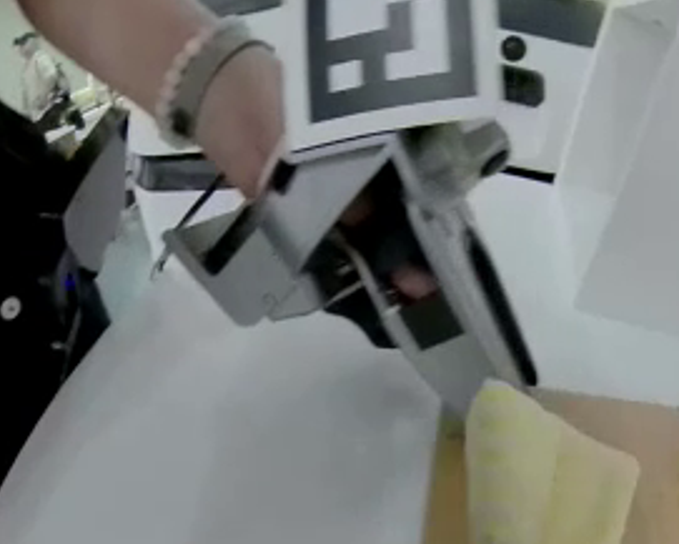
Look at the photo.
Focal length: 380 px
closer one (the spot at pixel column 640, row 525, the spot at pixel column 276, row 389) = the spot at pixel column 640, row 525
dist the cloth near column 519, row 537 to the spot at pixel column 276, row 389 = 200mm
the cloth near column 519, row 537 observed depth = 65mm
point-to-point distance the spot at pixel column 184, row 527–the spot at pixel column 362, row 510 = 97mm
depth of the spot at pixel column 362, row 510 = 170mm
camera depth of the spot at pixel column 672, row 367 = 204mm
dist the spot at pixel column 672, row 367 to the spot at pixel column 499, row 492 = 250mm
